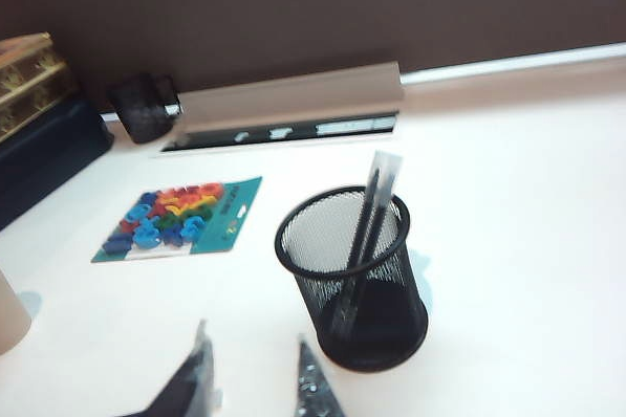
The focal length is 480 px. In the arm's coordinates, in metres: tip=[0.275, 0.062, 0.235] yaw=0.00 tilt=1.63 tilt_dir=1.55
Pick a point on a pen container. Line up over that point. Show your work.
Pen container: at (360, 281)
Going straight down, the gripper lands: below the image
Gap right in the image ≈ 0.010 m
Gap up in the image ≈ 0.151 m
Image right, in the arm's axes = (cos(yaw), sin(yaw)) = (cos(0.00), sin(0.00)) = (1.000, 0.000)
Image up, in the arm's axes = (-sin(yaw), cos(yaw)) = (0.000, 1.000)
Move = gap right × image right + gap up × image up = 0.010 × (1.000, 0.000) + 0.151 × (0.000, 1.000) = (0.010, 0.151) m
New position = tip + move = (0.275, 0.062) + (0.010, 0.151) = (0.285, 0.213) m
Length of the move = √(0.010² + 0.151²) = 0.151 m
Lined up to begin with (within 0.02 m)? 0.151 ≥ 0.02, so no
